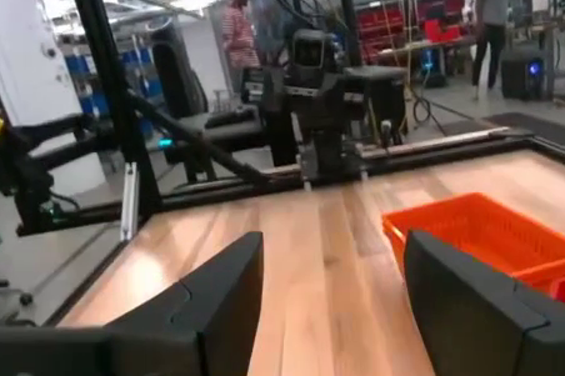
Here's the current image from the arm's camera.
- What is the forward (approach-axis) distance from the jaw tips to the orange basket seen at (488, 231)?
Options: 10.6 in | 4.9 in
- 10.6 in
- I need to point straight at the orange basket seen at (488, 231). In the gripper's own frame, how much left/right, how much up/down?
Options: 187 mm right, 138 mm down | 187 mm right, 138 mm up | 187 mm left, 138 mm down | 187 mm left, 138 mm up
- 187 mm right, 138 mm down
